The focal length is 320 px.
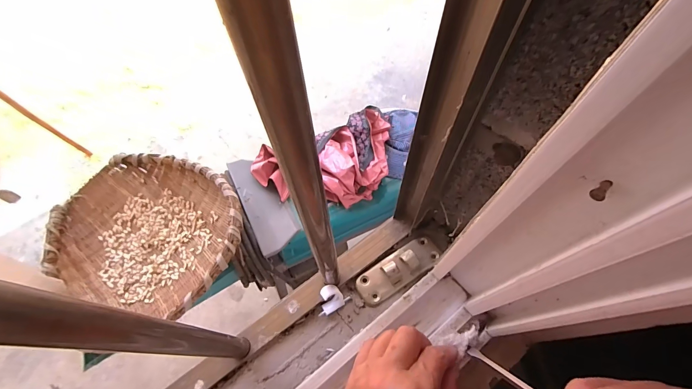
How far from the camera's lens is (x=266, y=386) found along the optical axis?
30.9 centimetres

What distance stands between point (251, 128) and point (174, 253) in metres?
1.081

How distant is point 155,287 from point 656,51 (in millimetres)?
821

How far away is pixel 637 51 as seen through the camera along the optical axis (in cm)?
9.4

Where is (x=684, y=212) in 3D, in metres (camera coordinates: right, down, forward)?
(0.115, 0.006, 0.109)

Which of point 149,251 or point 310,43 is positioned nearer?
point 149,251

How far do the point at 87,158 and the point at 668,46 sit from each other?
2183mm

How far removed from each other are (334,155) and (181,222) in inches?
15.62

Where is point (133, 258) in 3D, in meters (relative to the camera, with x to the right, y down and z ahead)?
(-0.485, 0.145, 0.733)

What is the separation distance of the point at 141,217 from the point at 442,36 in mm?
814

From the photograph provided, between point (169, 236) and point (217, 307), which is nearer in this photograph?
point (169, 236)

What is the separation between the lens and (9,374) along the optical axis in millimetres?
1180

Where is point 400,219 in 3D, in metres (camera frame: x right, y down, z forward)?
(0.065, 0.030, 0.380)

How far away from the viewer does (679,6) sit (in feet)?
0.269

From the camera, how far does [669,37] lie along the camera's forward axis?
0.285ft

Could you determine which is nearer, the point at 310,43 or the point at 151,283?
the point at 151,283

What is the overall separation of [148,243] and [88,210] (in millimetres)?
158

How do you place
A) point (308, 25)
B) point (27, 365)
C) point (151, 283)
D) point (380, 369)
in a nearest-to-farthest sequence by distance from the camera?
point (380, 369) → point (151, 283) → point (27, 365) → point (308, 25)

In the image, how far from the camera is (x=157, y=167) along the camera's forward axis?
29.84 inches

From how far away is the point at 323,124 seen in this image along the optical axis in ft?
5.693

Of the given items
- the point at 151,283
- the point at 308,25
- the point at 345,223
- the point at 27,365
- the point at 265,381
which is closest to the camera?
the point at 265,381

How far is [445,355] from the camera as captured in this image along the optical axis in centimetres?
26.2

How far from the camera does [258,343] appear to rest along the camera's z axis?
0.321m
